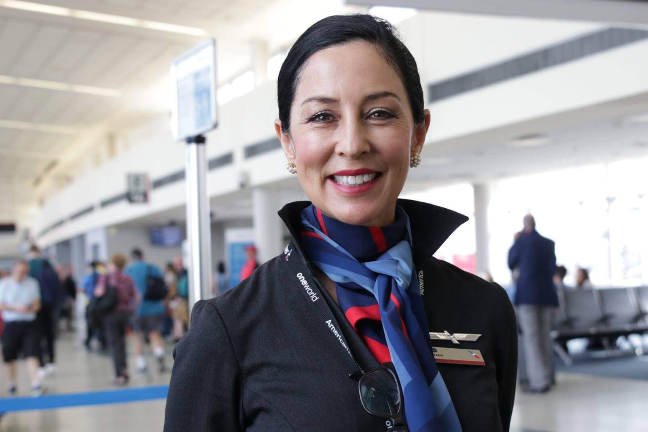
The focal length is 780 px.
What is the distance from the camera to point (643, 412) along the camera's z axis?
6.82 m

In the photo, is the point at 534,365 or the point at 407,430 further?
the point at 534,365

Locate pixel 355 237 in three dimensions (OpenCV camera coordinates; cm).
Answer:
(5, 3, 122)

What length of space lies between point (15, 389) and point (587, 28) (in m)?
7.82

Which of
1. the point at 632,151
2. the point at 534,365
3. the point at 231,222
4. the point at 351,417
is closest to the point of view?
the point at 351,417

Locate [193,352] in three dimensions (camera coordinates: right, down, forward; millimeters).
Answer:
(-193, 201, 1152)

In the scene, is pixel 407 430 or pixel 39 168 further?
pixel 39 168

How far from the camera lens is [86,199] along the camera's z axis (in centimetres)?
3024

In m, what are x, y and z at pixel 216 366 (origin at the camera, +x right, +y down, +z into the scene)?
(-0.16, 0.22, 1.14)

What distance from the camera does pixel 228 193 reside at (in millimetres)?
18630

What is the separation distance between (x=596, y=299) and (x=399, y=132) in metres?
10.7

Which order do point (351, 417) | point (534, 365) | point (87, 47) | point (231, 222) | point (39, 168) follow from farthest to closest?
1. point (39, 168)
2. point (231, 222)
3. point (87, 47)
4. point (534, 365)
5. point (351, 417)

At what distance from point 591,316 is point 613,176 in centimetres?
690

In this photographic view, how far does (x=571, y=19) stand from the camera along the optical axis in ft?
12.7

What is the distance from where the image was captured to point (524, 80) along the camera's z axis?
31.8ft

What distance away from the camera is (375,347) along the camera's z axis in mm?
1182

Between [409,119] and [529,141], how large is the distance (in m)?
11.5

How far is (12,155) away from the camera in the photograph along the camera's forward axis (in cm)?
3386

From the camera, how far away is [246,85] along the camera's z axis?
21.2 m

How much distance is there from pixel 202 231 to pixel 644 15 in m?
2.59

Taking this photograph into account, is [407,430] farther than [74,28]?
No

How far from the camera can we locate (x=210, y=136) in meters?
18.6

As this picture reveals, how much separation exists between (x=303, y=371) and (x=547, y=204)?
59.5 ft
